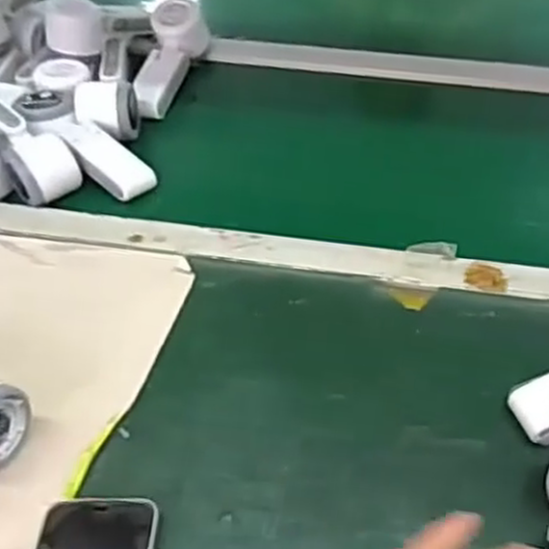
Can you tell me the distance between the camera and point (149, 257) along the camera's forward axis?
0.699 meters

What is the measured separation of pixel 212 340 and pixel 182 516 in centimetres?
15.7

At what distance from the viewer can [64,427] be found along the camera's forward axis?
57.8 cm

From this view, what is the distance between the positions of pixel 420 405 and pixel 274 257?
208 millimetres

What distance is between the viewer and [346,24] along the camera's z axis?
1.456 meters

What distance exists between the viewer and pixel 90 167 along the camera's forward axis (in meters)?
0.785

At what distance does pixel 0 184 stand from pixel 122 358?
27.2 centimetres

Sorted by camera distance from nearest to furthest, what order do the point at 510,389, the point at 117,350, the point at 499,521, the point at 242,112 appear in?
the point at 499,521 → the point at 510,389 → the point at 117,350 → the point at 242,112

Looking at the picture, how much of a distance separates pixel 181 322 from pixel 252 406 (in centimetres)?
11.1

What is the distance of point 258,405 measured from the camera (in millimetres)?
570

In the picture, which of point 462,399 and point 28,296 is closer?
point 462,399

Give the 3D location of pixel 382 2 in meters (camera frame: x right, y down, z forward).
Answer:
(0.205, -0.496, 1.430)

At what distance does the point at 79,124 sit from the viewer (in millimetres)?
813

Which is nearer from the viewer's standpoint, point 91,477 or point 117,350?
point 91,477

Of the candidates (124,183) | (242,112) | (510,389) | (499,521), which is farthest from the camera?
(242,112)

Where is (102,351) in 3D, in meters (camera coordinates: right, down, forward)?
(-0.137, 0.064, 0.624)

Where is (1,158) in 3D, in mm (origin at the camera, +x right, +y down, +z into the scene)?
(-254, -105, 768)

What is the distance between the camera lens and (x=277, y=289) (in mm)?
657

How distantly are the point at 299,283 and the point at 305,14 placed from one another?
93.3 cm

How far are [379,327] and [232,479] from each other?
172 mm

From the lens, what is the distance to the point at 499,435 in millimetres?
519

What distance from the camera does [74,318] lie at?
0.658 m

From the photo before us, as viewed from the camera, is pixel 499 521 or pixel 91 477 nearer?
pixel 499 521
